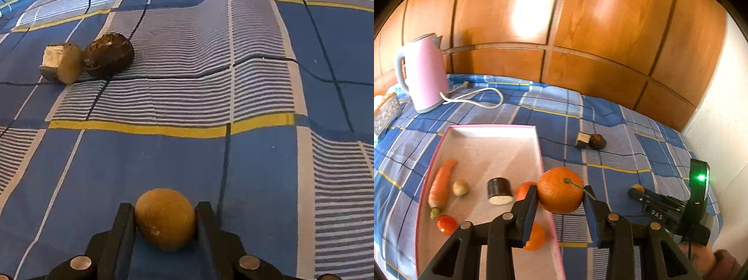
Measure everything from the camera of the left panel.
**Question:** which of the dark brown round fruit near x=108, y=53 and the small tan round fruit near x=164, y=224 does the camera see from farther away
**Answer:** dark brown round fruit

